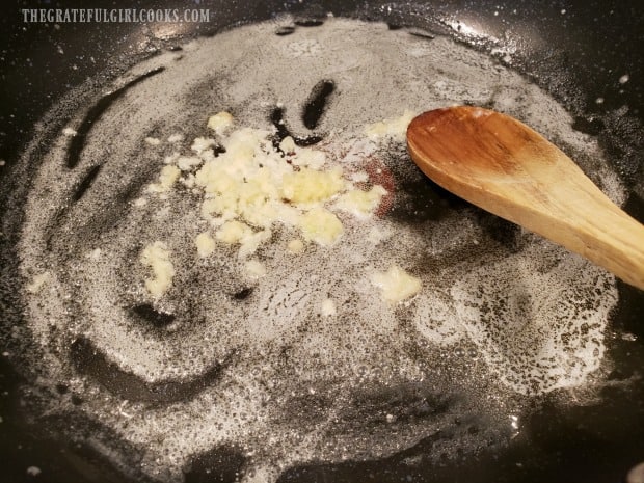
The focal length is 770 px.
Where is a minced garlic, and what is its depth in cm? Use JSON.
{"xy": [158, 268], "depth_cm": 25.0}
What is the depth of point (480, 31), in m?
0.325
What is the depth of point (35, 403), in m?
0.230
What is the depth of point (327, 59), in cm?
31.3
